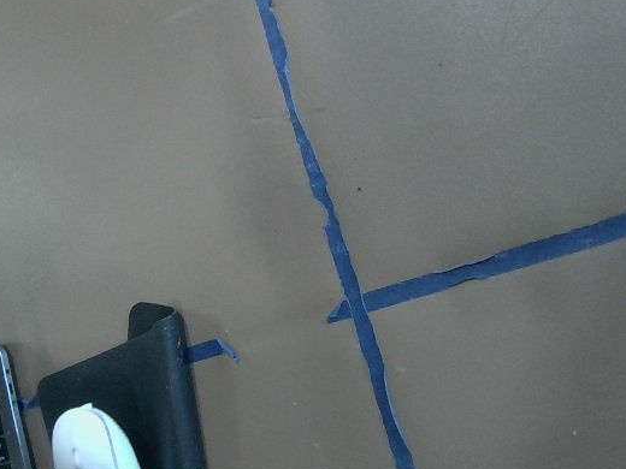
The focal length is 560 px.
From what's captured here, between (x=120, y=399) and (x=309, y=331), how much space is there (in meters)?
0.141

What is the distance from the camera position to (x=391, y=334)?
0.289 meters

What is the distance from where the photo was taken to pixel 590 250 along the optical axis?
0.251 m

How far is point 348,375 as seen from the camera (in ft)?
0.979

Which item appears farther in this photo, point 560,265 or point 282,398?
point 282,398

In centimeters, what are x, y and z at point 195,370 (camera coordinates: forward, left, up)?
(34.0, 7.1, -8.3)

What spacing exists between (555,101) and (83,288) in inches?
12.28

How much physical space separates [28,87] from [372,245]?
0.294 meters

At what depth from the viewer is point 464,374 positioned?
0.274 m

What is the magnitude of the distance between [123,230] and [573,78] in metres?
0.277

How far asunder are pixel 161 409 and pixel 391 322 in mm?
150

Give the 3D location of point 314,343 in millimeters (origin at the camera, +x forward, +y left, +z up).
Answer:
(307, -1, -59)

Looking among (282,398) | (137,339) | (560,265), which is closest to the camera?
(560,265)

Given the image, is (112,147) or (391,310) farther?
(112,147)

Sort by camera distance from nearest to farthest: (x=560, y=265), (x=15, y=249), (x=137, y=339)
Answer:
1. (x=560, y=265)
2. (x=137, y=339)
3. (x=15, y=249)

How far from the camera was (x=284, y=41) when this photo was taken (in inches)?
12.41

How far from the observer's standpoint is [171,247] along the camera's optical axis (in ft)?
1.143

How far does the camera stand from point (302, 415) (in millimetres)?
309

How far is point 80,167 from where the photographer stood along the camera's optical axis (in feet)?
1.255

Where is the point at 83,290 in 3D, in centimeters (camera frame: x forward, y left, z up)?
(38.0, 15.8, -3.9)

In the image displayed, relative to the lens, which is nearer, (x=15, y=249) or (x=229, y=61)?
(x=229, y=61)

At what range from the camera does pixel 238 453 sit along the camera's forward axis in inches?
12.84

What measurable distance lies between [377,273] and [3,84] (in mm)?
330
